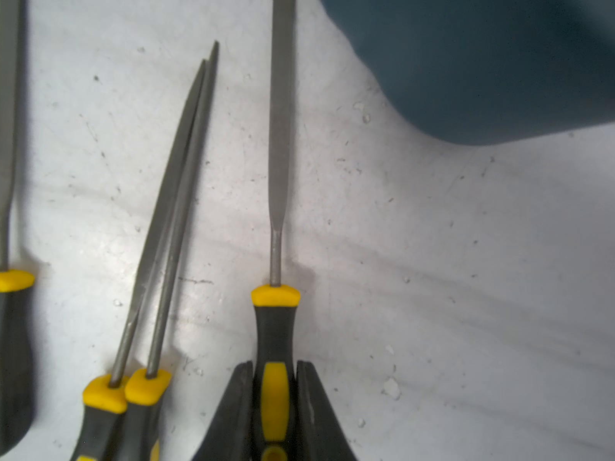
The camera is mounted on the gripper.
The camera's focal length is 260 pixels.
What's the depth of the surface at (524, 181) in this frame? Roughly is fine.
115 millimeters.
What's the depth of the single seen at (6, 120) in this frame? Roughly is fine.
79 millimeters.
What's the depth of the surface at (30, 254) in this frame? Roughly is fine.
84 millimeters.
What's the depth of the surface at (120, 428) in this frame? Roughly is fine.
83 millimeters.
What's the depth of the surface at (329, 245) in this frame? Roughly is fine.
103 millimeters.
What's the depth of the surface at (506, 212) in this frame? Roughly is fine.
115 millimeters.
